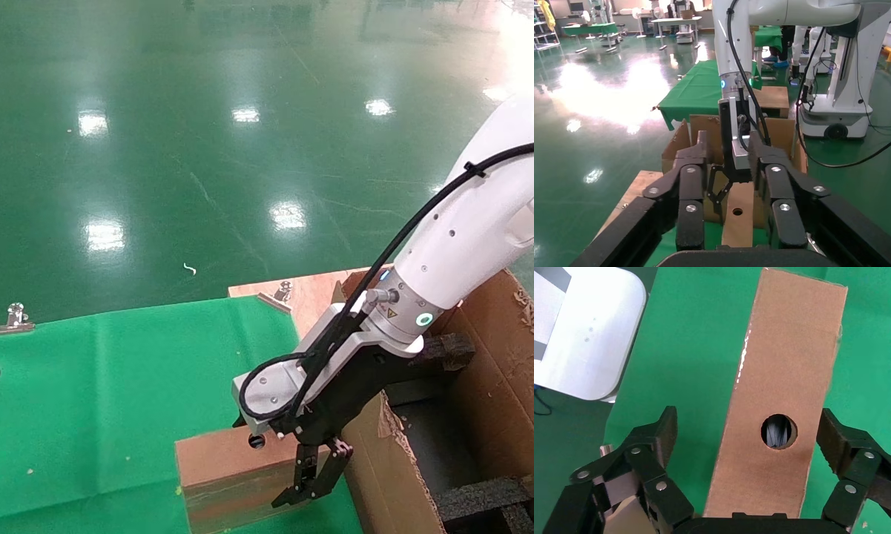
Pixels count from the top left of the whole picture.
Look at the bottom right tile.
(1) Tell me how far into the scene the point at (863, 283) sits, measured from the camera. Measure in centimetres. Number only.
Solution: 35.1
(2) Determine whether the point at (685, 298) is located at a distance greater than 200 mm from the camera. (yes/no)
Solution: yes
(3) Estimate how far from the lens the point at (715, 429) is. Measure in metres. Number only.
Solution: 0.368
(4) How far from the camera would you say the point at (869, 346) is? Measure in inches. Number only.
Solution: 13.5
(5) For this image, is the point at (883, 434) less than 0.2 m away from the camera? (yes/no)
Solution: no
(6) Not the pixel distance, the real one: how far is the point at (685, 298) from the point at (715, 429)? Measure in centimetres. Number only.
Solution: 21.5
